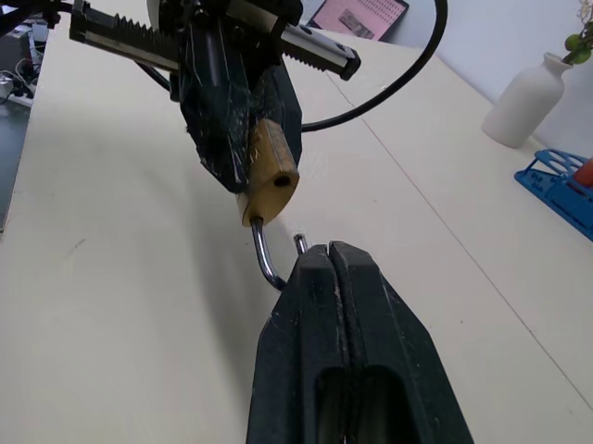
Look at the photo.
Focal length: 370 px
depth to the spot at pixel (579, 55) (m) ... 0.51
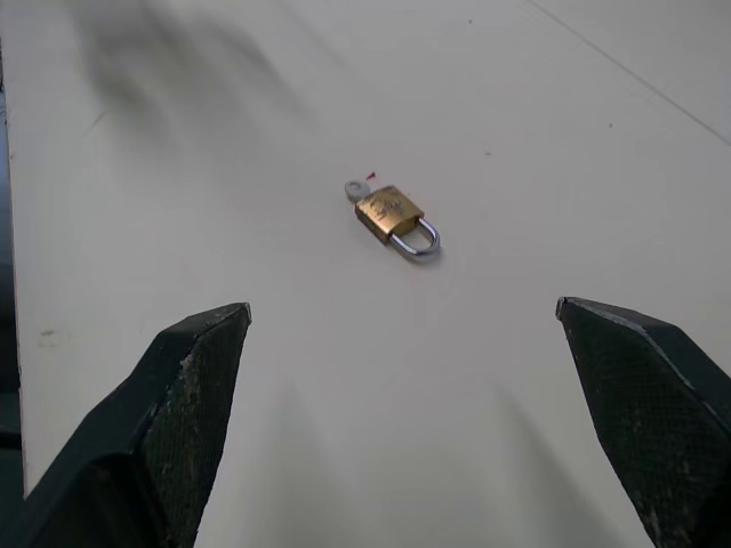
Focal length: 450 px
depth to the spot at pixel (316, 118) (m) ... 0.25
